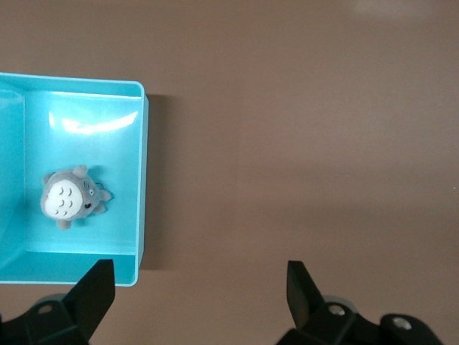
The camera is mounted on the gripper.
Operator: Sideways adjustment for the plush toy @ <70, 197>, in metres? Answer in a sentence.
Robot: The lateral move that lines the hand up with the plush toy @ <70, 197> is 0.233 m left.
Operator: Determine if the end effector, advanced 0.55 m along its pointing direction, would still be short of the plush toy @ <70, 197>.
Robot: no
